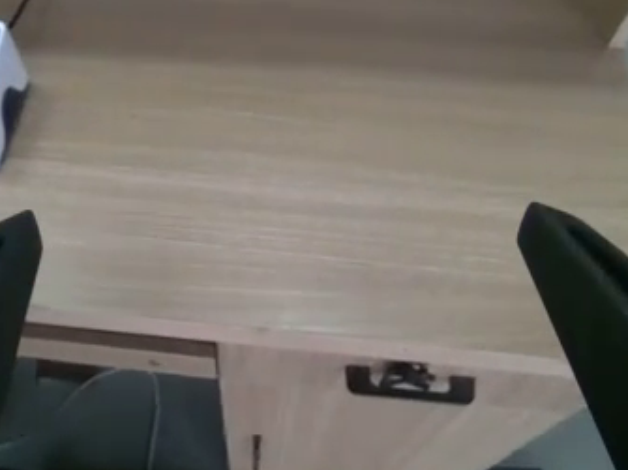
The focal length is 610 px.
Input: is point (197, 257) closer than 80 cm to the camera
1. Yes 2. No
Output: 1.
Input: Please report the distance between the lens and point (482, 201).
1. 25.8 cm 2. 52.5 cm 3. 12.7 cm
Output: 2.
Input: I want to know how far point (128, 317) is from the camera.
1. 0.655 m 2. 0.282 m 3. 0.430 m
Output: 3.
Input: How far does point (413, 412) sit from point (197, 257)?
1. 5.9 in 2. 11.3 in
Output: 2.
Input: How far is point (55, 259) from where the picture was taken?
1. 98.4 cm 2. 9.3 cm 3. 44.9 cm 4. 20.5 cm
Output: 3.
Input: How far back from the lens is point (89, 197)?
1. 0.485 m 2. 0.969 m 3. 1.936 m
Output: 1.
